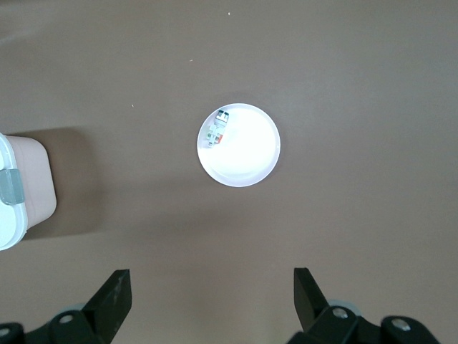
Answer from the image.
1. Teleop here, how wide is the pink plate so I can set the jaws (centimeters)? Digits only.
18.6
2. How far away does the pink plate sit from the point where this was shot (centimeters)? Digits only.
63.0
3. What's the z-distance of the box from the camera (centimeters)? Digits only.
50.7
